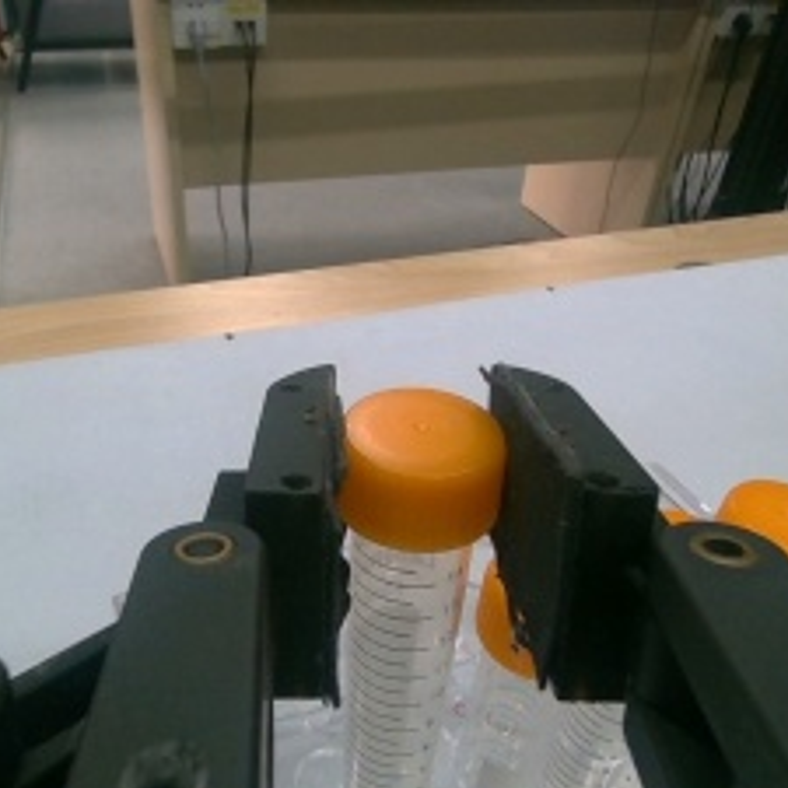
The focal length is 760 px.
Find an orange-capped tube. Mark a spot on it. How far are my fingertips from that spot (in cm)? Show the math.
Where the fingertips would meet: at (399, 469), depth ≈ 11.4 cm
Orange-capped tube: at (422, 464), depth ≈ 9.5 cm
Ahead = object depth - fingertip depth = 9.5 - 11.4 = -1.9 cm
Right of the fingertips ≈ 0.1 cm
Down from the fingertips ≈ -0.2 cm
Distance = sqrt(ahead^2 + right^2 + down^2) = sqrt((-1.9)^2 + 0.1^2 + (-0.2)^2) = 1.9 cm
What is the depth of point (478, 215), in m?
2.306
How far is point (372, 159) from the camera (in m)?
1.590
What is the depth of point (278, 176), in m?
1.556
